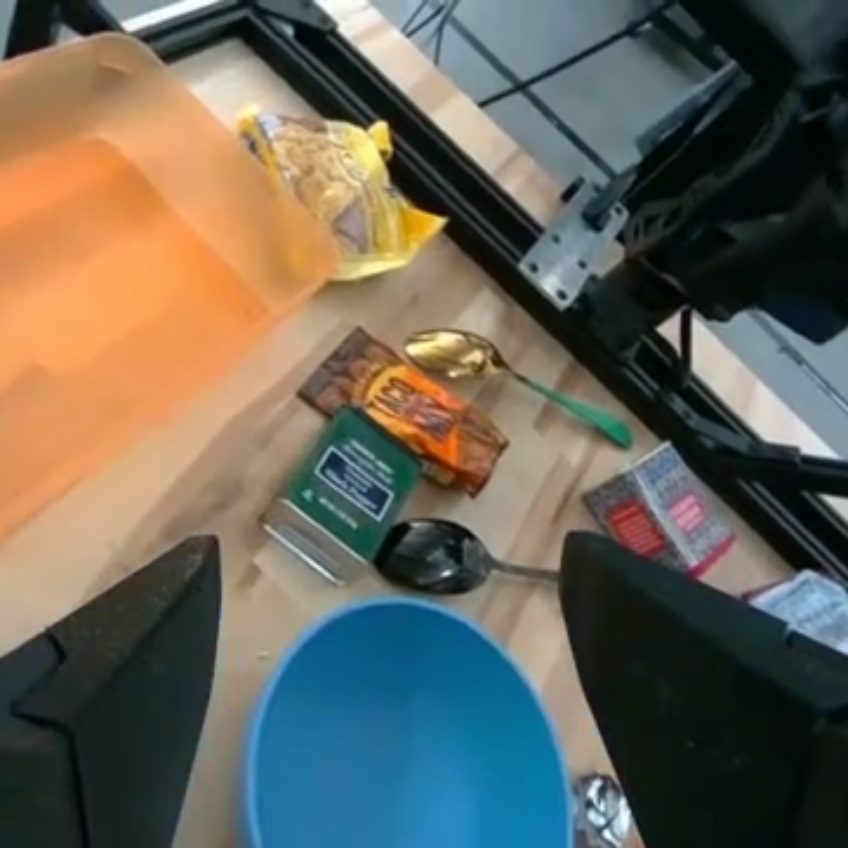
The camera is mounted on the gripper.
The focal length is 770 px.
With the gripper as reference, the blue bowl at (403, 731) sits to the right.
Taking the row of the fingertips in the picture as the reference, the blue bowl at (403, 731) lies below it.
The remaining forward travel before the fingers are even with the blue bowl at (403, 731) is 0.20 m.
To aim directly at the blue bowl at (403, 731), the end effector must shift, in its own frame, down.
